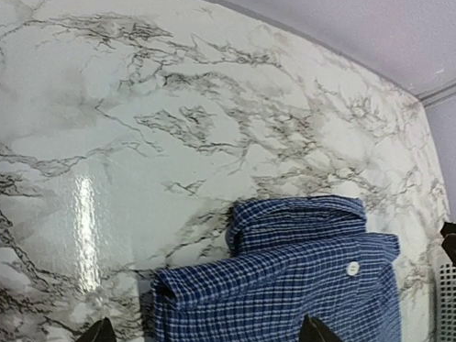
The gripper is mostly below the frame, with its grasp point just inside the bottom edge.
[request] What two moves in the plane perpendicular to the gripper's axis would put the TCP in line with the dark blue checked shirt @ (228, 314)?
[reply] right 15 mm, down 74 mm
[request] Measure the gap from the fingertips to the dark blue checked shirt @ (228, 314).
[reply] about 104 mm
